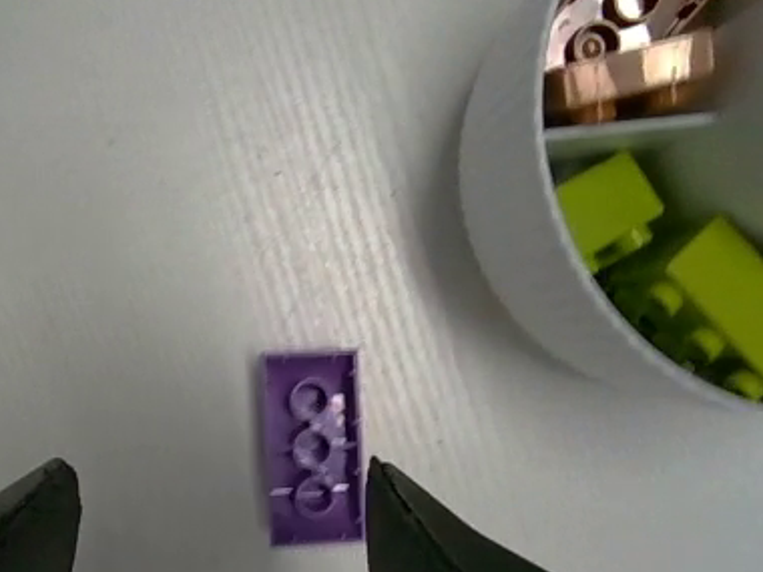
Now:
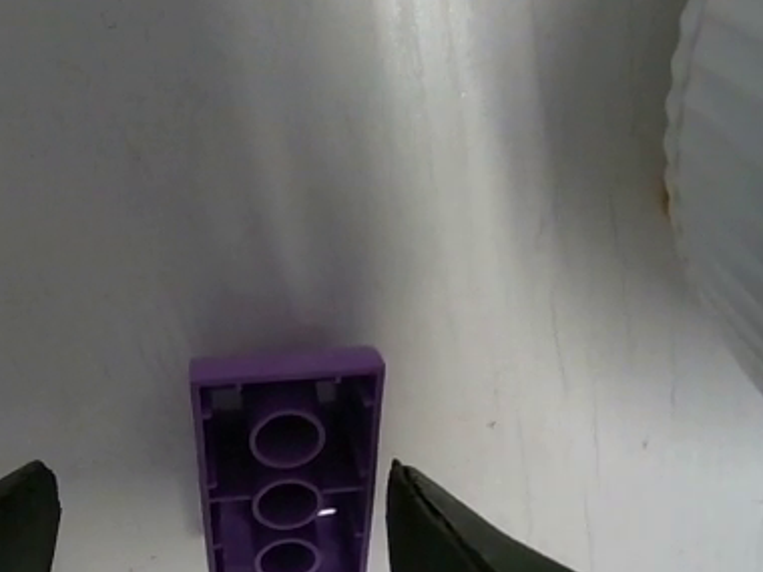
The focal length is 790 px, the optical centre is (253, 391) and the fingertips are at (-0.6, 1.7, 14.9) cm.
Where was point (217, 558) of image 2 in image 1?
[270, 494]
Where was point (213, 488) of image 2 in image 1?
[270, 428]
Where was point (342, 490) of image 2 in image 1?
[343, 440]
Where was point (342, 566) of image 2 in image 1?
[349, 504]
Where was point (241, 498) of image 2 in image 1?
[285, 445]
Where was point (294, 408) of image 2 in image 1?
[312, 375]
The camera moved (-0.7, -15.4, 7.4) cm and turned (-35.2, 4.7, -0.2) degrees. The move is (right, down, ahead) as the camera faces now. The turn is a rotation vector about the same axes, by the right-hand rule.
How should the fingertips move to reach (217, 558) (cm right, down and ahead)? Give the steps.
Match in image 1: (270, 494)
Lens distortion: small
Without the rotation = (270, 494) rotated by (35.2, -4.7, 0.2) degrees = (202, -26)
Disparity in y = -26 − 558 = -584 px
Pixels from centre = -26 − 391 = -417 px
Depth = (focal length × move down − pixels from centre × move ahead) ÷ disparity = (790 × (-15.4) − (-417) × 7.4) ÷ (-584) = (-12166 − (-3085.8)) ÷ (-584) = -9080.2 ÷ (-584) = 15.5 cm
Right of the camera = (x − centre x) × depth ÷ focal length = (217 − 253) × 15.5 ÷ 790 = -0.7 cm
Down from the camera = (y − centre y) × depth ÷ focal length = (558 − 391) × 15.5 ÷ 790 = 3.3 cm
From the fingertips = (right, down, depth) − fingertips = (-0.7, 3.3, 15.5) − (-0.6, 1.7, 14.9) = (-0.1, 1.6, 0.6) cm
Is that point where the fingertips would close? maybe
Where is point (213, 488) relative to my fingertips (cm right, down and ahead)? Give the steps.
Match in image 1: (270, 428)
Lens distortion: small
Without the rotation = (270, 428) rotated by (35.2, -4.7, 0.2) degrees = (201, -113)
Disparity in y = -113 − 488 = -601 px
Pixels from centre = -113 − 391 = -504 px
Depth = (focal length × move down − pixels from centre × move ahead) ÷ disparity = (790 × (-15.4) − (-504) × 7.4) ÷ (-601) = (-12166 − (-3729.6)) ÷ (-601) = -8436.4 ÷ (-601) = 14.0 cm
Right of the camera = (x − centre x) × depth ÷ focal length = (213 − 253) × 14.0 ÷ 790 = -0.7 cm
Down from the camera = (y − centre y) × depth ÷ focal length = (488 − 391) × 14.0 ÷ 790 = 1.7 cm
From the fingertips = (right, down, depth) − fingertips = (-0.7, 1.7, 14.0) − (-0.6, 1.7, 14.9) = (-0.1, 0.0, -0.9) cm
Is that point where the fingertips would close? yes
